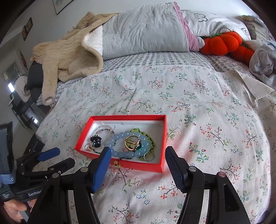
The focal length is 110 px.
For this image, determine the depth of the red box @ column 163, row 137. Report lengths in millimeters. 158 millimeters
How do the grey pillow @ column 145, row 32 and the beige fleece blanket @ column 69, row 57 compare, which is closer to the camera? the grey pillow
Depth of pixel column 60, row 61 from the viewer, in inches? 25.6 inches
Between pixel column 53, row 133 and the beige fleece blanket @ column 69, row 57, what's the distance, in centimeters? 75.9 centimeters
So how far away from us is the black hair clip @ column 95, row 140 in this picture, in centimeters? 20.2 centimeters
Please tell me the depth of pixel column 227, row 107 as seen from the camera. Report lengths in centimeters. 22.2 centimeters
